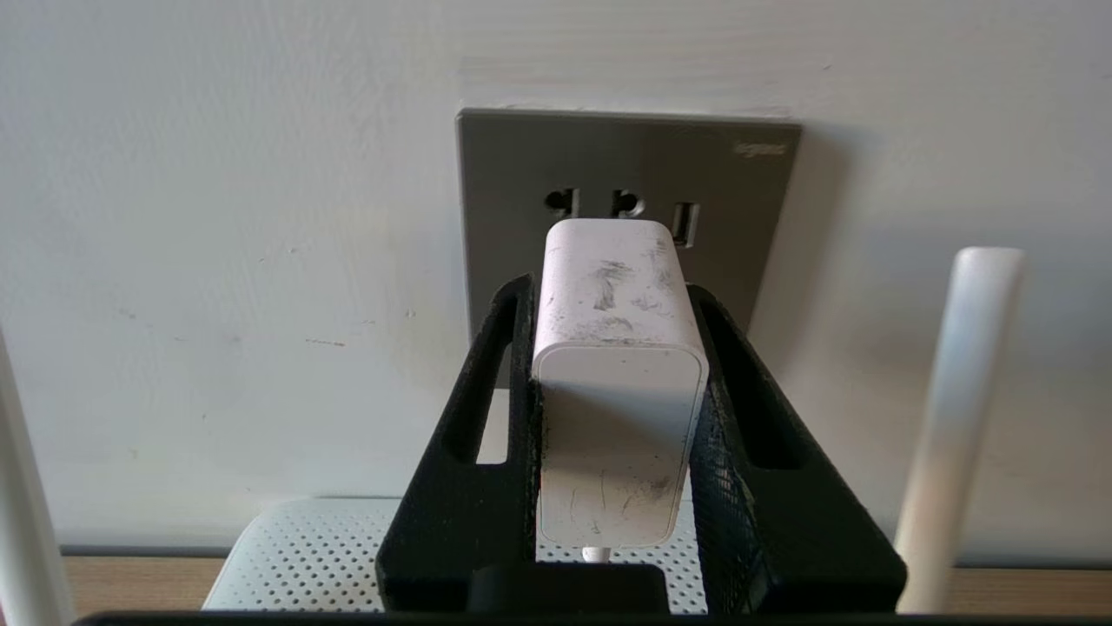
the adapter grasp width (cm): 3
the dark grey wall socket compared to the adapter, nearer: adapter
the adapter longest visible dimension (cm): 7
